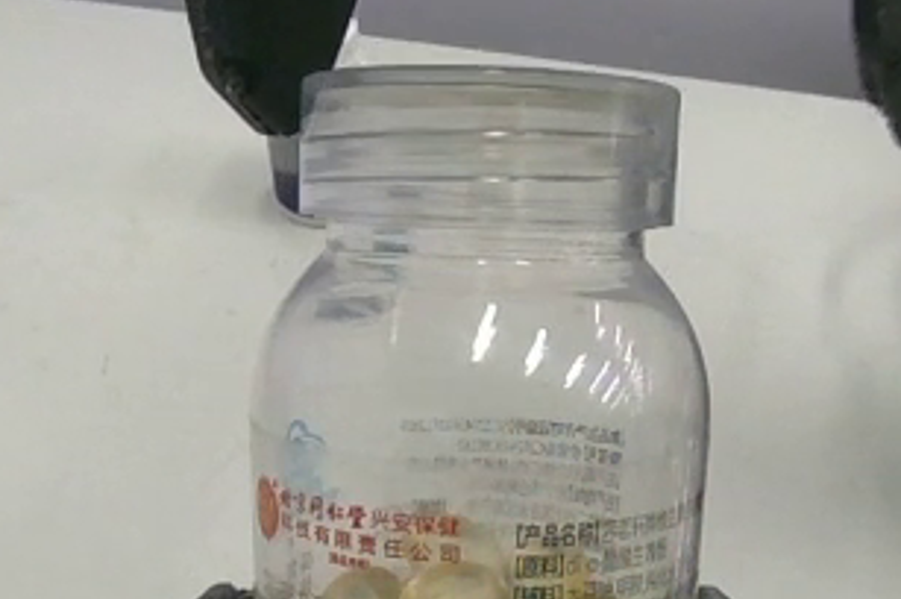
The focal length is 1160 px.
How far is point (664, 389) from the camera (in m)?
0.11
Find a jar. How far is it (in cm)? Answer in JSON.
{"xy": [482, 403], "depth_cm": 10.7}
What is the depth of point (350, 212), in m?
0.11
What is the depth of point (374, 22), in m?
0.69
